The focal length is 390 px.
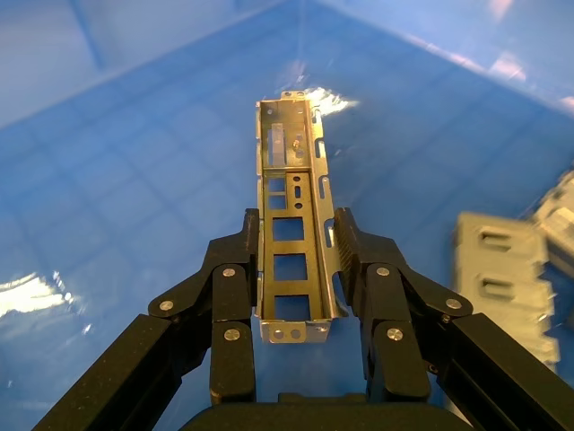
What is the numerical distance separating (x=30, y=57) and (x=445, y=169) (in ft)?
0.852

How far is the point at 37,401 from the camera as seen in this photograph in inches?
5.88

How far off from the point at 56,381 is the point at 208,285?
3.55 inches

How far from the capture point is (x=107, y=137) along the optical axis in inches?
9.41

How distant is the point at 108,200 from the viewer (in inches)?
8.25

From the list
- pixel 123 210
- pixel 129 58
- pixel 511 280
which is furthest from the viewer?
pixel 129 58

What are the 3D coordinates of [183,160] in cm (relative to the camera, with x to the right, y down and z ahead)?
(-6.1, -3.2, 22.7)

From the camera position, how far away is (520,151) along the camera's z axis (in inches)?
9.02

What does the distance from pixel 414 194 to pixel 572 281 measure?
0.080m

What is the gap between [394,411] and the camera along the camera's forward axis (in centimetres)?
6.8

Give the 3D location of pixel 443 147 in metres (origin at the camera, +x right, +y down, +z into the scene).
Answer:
(0.092, -0.040, 0.232)

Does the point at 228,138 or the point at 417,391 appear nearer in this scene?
the point at 417,391

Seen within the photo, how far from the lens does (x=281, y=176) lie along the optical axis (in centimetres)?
20.0

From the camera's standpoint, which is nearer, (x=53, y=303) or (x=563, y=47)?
(x=53, y=303)

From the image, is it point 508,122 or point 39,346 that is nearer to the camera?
point 39,346

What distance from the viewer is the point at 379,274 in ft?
0.386

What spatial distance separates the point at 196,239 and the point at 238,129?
82mm

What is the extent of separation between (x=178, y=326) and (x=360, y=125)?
181 millimetres

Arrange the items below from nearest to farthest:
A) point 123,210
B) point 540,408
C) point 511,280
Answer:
point 540,408, point 511,280, point 123,210

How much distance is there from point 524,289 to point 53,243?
21.6 centimetres

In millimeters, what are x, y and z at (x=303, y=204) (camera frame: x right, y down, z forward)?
(8, -5, 188)

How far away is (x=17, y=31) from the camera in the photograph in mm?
226

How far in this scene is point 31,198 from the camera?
0.210 meters
